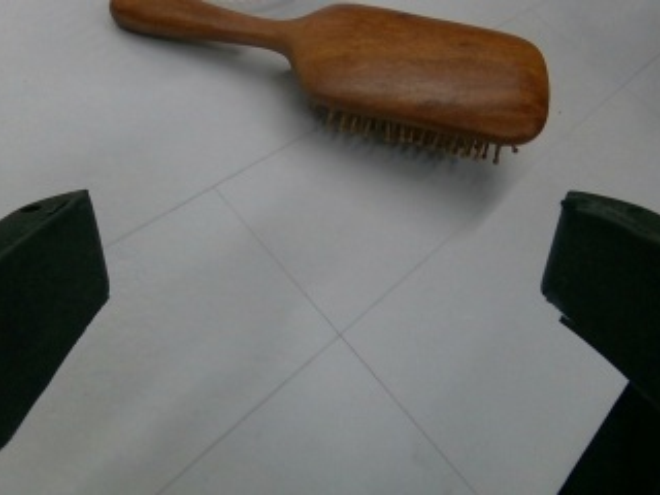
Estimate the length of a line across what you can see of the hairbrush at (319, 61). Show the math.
Physical size: about 22.9 cm
Edge pixels: (117, 21), (548, 108)
Size in pixels = sqrt((548 - 117)^2 + (108 - 21)^2) = 440 px
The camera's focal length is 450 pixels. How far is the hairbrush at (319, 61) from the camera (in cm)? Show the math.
Depth = focal length * physical size / size in pixels = 450 * 22.9 / 440 = 23.4 cm
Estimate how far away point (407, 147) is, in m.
0.257
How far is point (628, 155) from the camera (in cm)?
29.5
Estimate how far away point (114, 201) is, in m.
0.204
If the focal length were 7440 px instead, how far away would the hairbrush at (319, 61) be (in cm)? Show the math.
Depth = focal length * physical size / size in pixels = 7440 * 22.9 / 440 = 387.2 cm
